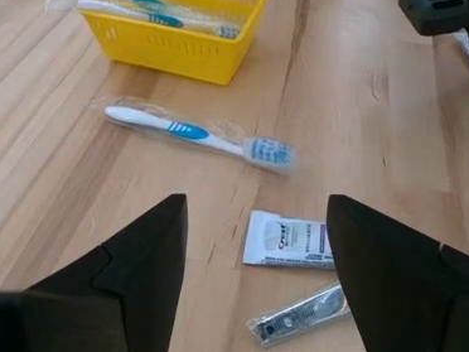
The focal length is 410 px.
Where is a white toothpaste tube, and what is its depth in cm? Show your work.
Position in the image: (288, 241)
Edge pixels: (288, 265), (290, 218)
Span in the image = sqrt((290 - 288)**2 + (265 - 218)**2) = 47 px
True span ~ 3.0 cm
Distance = focal length * true span / span in the image = 410 * 3.0 / 47 = 26.2 cm
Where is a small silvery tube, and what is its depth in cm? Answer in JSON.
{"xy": [315, 310], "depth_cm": 22.5}
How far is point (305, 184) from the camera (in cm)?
29.1
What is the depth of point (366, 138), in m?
0.322
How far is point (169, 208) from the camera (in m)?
0.097
